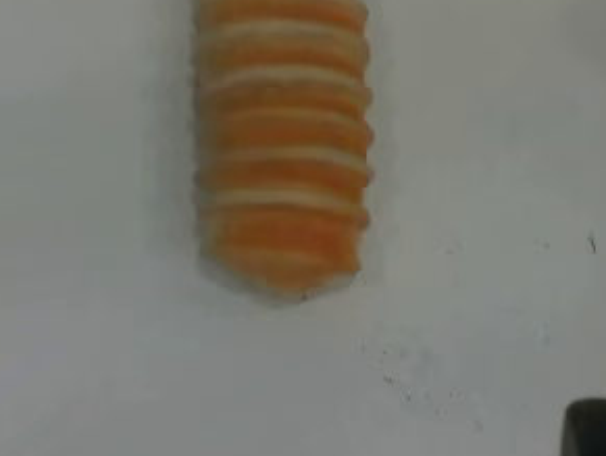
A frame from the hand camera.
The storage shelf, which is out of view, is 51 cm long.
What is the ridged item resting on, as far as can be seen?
A plain, pale surface.
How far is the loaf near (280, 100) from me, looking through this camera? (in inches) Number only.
16.2
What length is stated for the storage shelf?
The stated length of the storage shelf is 51 cm.
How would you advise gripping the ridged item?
Gently, across its two long sides.
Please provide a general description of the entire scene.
An orange object with pale raised ridges extends into view from the top edge and ends in a blunt, tapered tip. It rests against a plain, pale grey surface marked by a few small dark specks. Part of a dark object is visible at the lower right edge.
